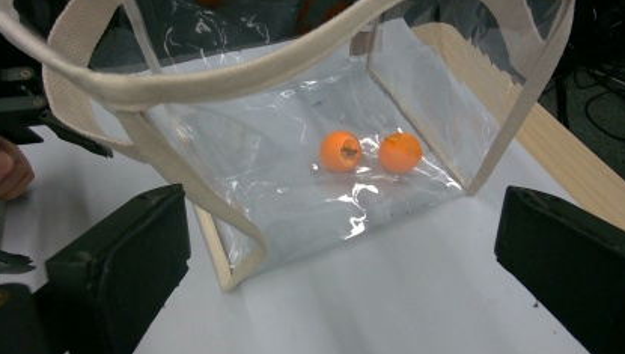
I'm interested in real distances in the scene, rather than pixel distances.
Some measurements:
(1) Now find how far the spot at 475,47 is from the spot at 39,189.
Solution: The real-world distance between the spot at 39,189 and the spot at 475,47 is approximately 54.4 cm.
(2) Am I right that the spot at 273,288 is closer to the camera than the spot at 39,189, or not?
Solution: Yes
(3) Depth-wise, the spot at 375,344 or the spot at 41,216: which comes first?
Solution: Of the two, the spot at 375,344 and the spot at 41,216, the one nearest the camera is the spot at 375,344.
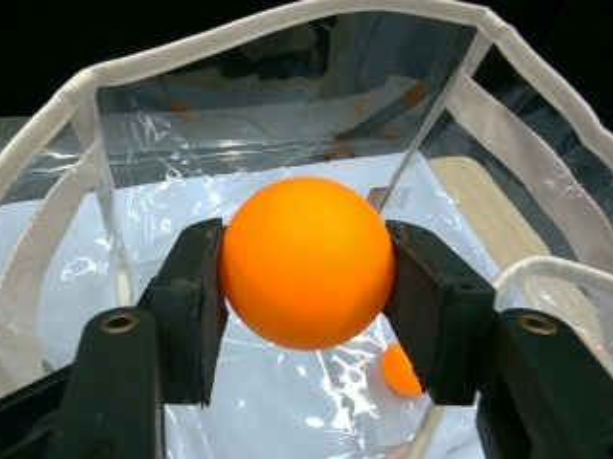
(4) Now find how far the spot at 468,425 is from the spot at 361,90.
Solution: The real-world distance between the spot at 361,90 and the spot at 468,425 is approximately 25.4 cm.
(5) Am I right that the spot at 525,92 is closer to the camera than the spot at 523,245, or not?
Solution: Yes
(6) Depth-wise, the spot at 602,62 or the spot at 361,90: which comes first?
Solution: Of the two, the spot at 602,62 and the spot at 361,90, the one nearest the camera is the spot at 361,90.
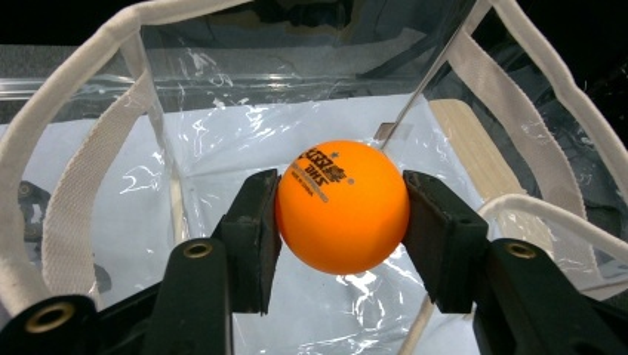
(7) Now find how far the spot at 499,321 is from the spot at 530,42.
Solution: The real-world distance between the spot at 530,42 and the spot at 499,321 is approximately 18.6 cm.
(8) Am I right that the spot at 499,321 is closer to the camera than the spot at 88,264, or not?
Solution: Yes
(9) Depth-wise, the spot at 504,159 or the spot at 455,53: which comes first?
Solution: Of the two, the spot at 504,159 and the spot at 455,53, the one nearest the camera is the spot at 455,53.
